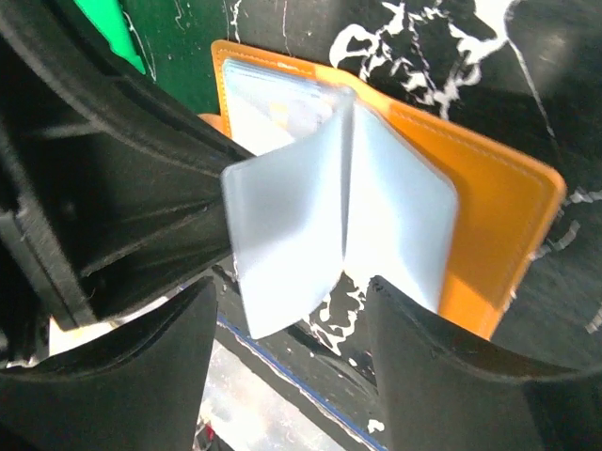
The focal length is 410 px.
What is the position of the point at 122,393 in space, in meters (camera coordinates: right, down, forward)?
(-0.030, 0.029, 0.068)

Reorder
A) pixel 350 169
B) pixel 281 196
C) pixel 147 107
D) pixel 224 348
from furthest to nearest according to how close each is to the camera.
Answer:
pixel 224 348
pixel 350 169
pixel 281 196
pixel 147 107

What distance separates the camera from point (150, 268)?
13.3 cm

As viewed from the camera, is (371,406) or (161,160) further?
(371,406)

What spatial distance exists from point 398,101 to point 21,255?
0.121 metres

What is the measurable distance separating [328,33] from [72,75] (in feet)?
0.330

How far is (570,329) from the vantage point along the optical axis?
157mm

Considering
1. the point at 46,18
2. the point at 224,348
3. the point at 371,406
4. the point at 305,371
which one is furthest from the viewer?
the point at 224,348

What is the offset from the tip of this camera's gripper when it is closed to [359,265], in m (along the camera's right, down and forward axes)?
(0.032, -0.002, 0.045)

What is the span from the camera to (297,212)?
15.2 centimetres

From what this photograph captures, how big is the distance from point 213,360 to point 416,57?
455 mm

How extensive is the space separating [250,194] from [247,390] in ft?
1.341

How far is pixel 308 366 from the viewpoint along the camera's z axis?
341 millimetres

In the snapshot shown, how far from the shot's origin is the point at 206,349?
0.130 metres

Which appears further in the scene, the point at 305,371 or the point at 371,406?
the point at 305,371

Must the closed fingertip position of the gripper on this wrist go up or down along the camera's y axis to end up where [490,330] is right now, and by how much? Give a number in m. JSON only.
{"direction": "down", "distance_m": 0.020}

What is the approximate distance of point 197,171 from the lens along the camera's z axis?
11.7cm

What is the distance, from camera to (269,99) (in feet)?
0.581

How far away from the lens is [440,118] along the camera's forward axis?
0.467 feet

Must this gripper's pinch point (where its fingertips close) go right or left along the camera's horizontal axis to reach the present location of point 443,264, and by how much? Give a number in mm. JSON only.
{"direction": "right", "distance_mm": 56}

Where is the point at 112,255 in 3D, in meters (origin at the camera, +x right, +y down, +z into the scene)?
(-0.052, 0.008, 0.111)

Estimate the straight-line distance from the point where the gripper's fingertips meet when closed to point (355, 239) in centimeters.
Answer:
4.8

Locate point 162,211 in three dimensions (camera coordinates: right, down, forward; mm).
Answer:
(-42, -4, 122)

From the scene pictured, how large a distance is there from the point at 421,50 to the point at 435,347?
0.098 meters

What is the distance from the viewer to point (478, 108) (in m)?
0.133

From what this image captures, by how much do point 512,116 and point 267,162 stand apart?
78mm
